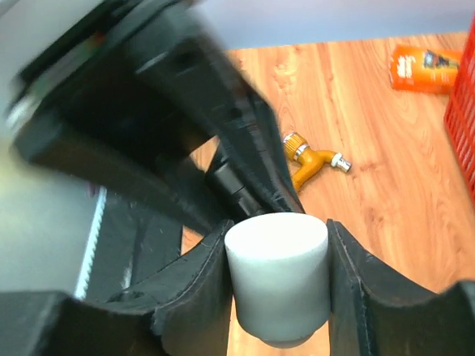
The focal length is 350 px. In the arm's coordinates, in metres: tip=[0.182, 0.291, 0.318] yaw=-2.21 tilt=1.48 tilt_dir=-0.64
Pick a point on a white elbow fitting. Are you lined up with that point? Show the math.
White elbow fitting: at (276, 271)
Going straight down, the gripper lands at: (276, 352)
Gap right in the picture ≈ 0.005 m
Gap up in the picture ≈ -0.032 m (measured in the arm's xy plane; from this camera angle, the point appears above the landing spot)
Picture right, in the arm's axes = (cos(yaw), sin(yaw)) = (cos(-2.21), sin(-2.21)) = (-0.597, -0.803)
Picture up, in the arm's axes = (-sin(yaw), cos(yaw)) = (0.803, -0.597)
Move = gap right × picture right + gap up × picture up = 0.005 × (-0.597, -0.803) + (-0.032) × (0.803, -0.597) = (-0.029, 0.015) m
Target = tip + move = (0.182, 0.291) + (-0.029, 0.015) = (0.153, 0.306) m
Length of the move = √((-0.029)² + 0.015²) = 0.033 m
Lined up (within 0.02 m)? 0.033 ≥ 0.02, so no
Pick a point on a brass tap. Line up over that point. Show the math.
Brass tap: at (309, 157)
Going straight down, the gripper lands at: (276, 352)
Gap right in the picture ≈ 0.049 m
Gap up in the picture ≈ 0.261 m
Picture right, in the arm's axes = (cos(yaw), sin(yaw)) = (cos(-2.21), sin(-2.21)) = (-0.597, -0.803)
Picture up, in the arm's axes = (-sin(yaw), cos(yaw)) = (0.803, -0.597)
Move = gap right × picture right + gap up × picture up = 0.049 × (-0.597, -0.803) + 0.261 × (0.803, -0.597) = (0.180, -0.195) m
Target = tip + move = (0.182, 0.291) + (0.180, -0.195) = (0.362, 0.096) m
Length of the move = √(0.180² + (-0.195)²) = 0.265 m
Lined up already (within 0.02 m)? 0.265 ≥ 0.02, so no
